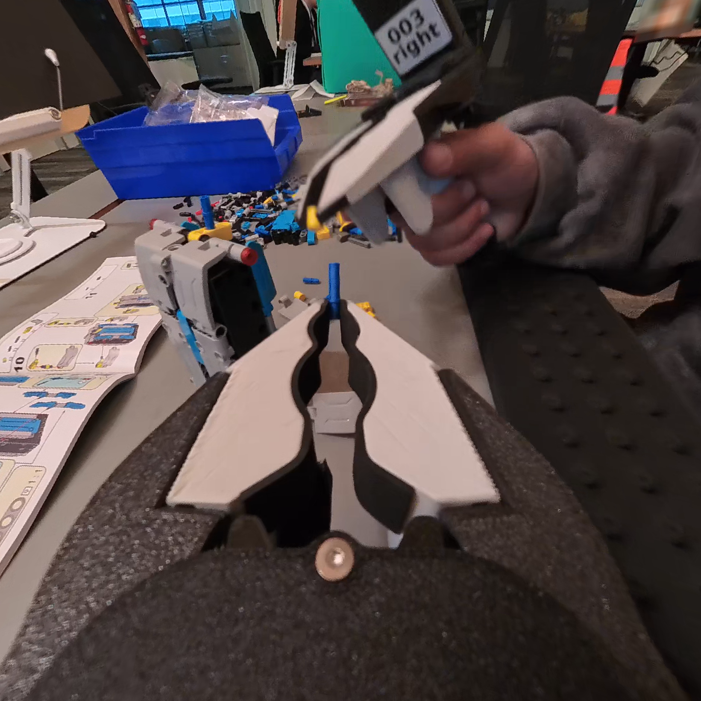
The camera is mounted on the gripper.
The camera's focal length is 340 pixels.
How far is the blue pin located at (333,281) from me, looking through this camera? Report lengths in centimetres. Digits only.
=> 14
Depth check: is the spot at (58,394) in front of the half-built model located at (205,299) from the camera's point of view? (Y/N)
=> N
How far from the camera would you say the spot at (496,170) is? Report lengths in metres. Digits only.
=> 0.21
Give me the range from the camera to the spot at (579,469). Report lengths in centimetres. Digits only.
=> 17
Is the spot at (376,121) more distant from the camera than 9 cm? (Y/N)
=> Y
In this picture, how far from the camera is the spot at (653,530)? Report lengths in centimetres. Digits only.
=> 15
